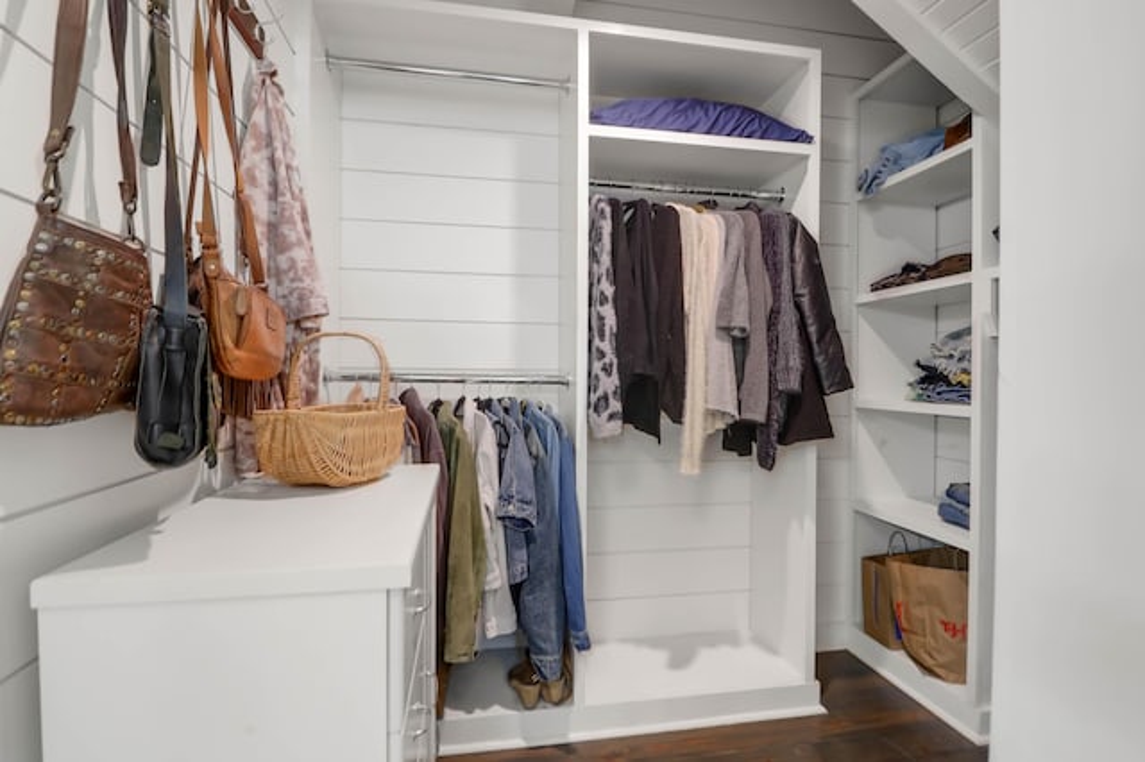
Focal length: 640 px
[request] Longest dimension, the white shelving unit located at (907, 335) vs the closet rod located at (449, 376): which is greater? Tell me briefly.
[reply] The white shelving unit is larger.
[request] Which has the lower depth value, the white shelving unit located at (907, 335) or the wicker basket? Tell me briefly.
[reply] The wicker basket is closer to the camera.
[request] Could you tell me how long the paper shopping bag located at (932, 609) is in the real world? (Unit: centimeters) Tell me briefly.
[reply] About 43 centimetres.
